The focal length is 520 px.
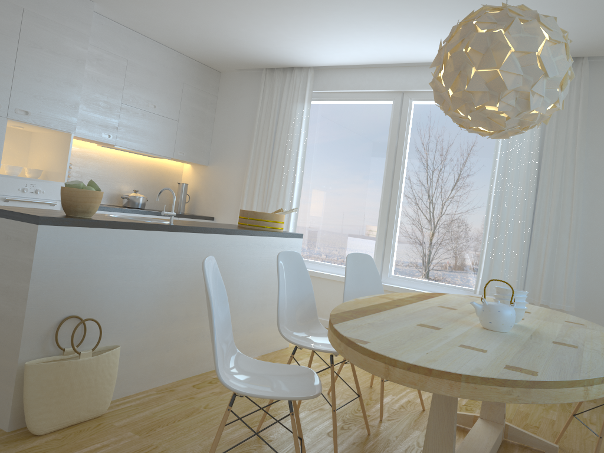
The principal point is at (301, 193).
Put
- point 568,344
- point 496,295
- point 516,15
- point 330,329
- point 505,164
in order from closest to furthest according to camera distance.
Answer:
1. point 330,329
2. point 568,344
3. point 516,15
4. point 496,295
5. point 505,164

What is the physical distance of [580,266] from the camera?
427 centimetres

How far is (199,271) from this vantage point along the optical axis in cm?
328

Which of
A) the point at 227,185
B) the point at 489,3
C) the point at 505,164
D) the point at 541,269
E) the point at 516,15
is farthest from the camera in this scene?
the point at 227,185

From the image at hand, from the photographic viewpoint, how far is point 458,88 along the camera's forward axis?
237 cm

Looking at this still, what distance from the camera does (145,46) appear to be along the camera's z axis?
209 inches

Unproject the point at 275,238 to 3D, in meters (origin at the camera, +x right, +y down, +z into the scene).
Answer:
(-0.21, 0.34, 4.02)

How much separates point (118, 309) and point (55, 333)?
365 mm

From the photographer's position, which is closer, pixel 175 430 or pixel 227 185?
pixel 175 430

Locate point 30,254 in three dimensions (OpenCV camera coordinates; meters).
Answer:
(-1.20, 0.27, 2.32)

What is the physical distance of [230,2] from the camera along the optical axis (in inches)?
163

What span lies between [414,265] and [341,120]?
1.71 meters

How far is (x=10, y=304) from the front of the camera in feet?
7.73

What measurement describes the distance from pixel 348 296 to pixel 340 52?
2.61m

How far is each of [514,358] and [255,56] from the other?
4.46 m

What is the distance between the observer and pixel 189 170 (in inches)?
254

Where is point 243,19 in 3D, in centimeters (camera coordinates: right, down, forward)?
(-50, -149, 447)

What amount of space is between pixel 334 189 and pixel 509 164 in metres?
1.78

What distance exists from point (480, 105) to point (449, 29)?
6.59 ft

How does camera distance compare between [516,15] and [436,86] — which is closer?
[516,15]

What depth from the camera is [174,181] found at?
6390 mm

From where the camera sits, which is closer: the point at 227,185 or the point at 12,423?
the point at 12,423

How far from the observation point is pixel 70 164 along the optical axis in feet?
15.8
